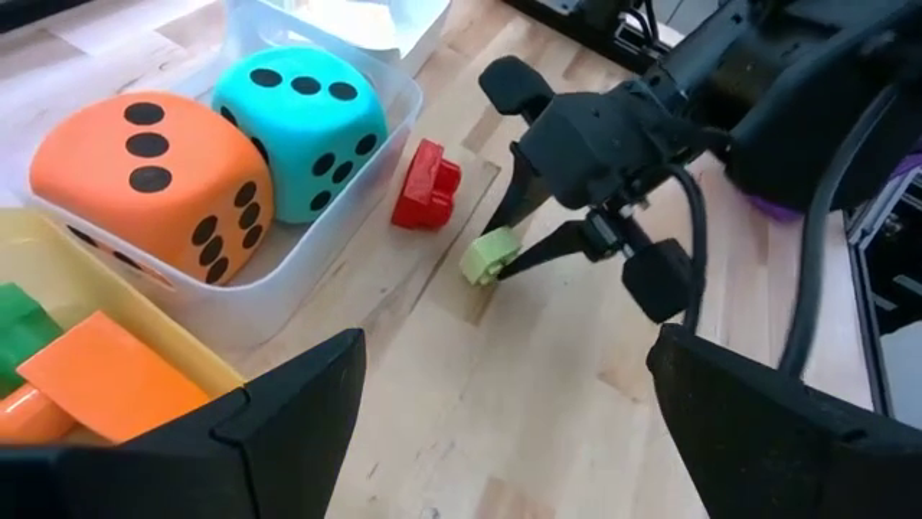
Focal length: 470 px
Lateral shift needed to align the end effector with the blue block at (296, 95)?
4 inches to the left.

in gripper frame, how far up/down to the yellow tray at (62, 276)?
1 inch down.

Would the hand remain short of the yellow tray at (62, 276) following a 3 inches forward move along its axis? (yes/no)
Yes.

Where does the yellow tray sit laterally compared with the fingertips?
8 inches to the left.

